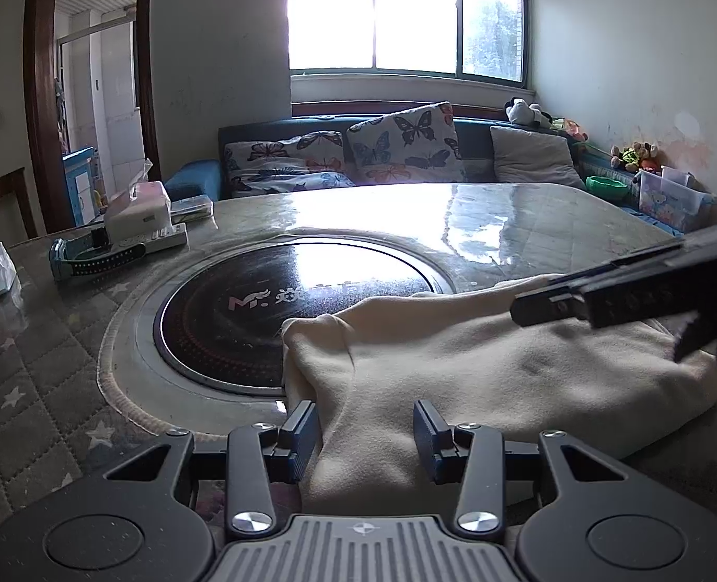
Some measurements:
3D dist point <485, 368> to point <219, 54> (metres): 2.2
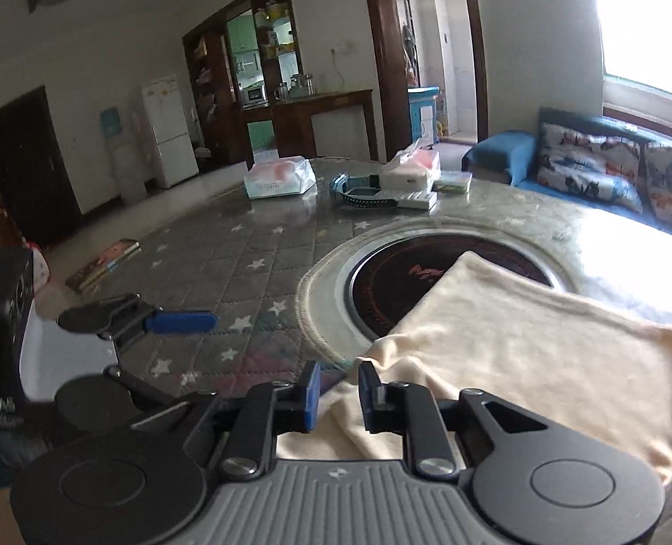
3D dist point <419, 40> to point <144, 137> (metres): 3.6
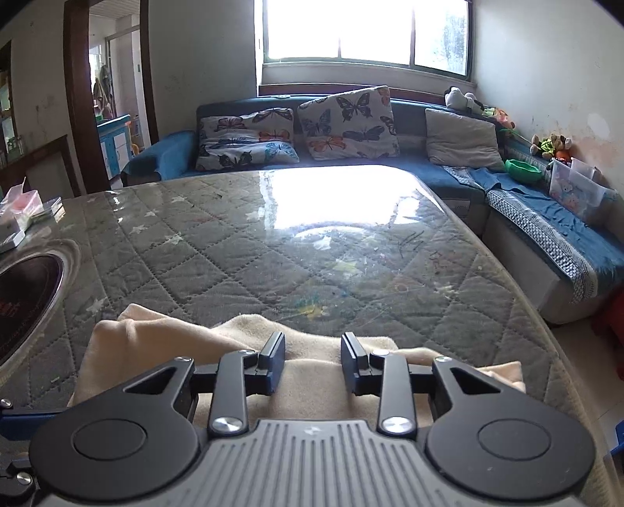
3D dist point <452, 80> to point <314, 151> (metres): 1.8
